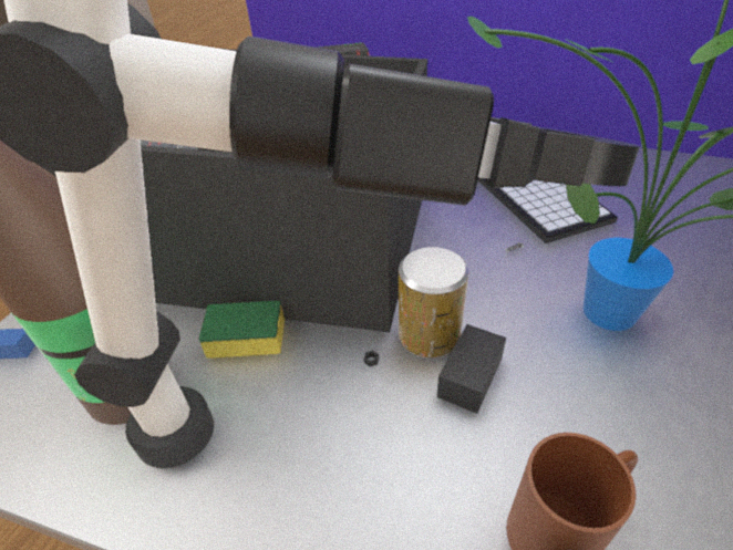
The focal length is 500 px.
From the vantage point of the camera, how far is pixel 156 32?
0.246m

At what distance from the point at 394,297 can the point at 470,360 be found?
0.134m

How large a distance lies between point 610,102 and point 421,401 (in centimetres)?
69.8

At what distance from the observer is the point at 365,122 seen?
19.2 cm

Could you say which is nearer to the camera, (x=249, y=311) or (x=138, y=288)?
(x=138, y=288)

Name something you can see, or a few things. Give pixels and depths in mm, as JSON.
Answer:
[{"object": "block", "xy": [471, 367], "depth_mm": 509}, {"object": "mug", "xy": [574, 494], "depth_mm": 419}, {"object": "can", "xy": [431, 301], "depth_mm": 505}]

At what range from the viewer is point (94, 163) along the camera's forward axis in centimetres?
22.5

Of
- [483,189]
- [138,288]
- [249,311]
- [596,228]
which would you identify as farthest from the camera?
[483,189]

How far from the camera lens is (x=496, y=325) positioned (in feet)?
1.973

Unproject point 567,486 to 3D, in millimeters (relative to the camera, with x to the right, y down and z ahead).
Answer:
(176, 185, 419)

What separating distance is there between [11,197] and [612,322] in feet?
1.946

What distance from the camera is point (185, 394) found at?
1.658 ft

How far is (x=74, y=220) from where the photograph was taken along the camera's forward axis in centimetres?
30.7

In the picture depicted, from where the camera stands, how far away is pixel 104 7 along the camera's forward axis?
0.212 meters

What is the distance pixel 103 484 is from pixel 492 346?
1.331 feet

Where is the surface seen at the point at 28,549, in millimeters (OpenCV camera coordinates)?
(-703, 574, 1052)

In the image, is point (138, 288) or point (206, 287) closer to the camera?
point (138, 288)

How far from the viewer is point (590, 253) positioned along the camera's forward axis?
56.9cm
